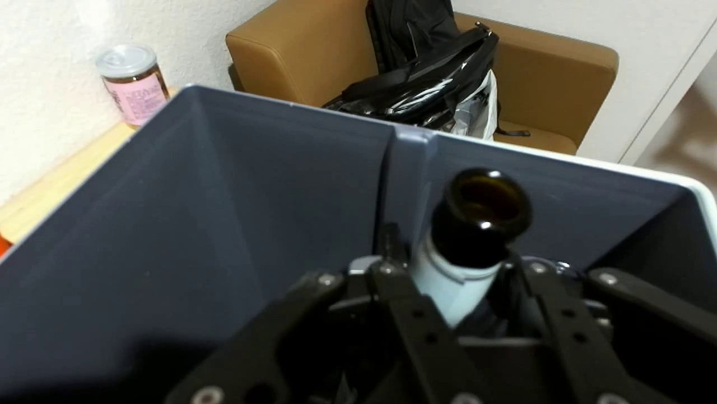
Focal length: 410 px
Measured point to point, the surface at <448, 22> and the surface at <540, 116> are 0.41m apart.
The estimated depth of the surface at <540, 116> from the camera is 1.21m.
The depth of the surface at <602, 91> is 1.10m.
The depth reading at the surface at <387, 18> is 0.93m.
